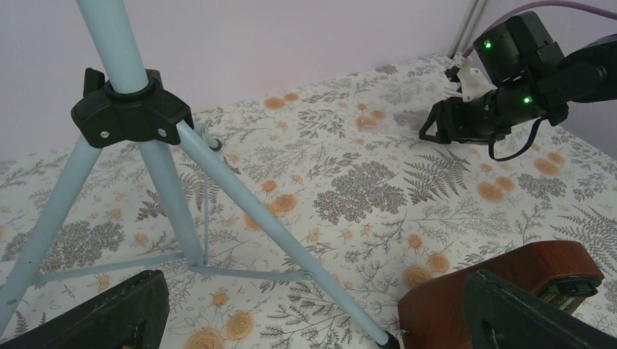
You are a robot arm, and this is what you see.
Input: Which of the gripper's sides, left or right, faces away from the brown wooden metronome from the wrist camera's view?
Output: left
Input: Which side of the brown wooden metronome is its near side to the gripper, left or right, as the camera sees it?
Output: left
